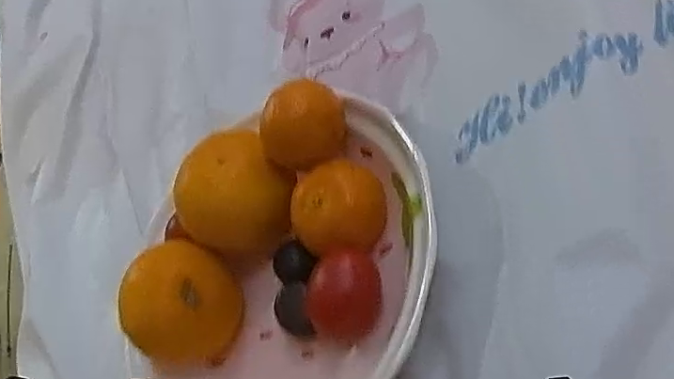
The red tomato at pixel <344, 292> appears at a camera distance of 23.7 cm.
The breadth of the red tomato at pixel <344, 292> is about 3.1 cm.
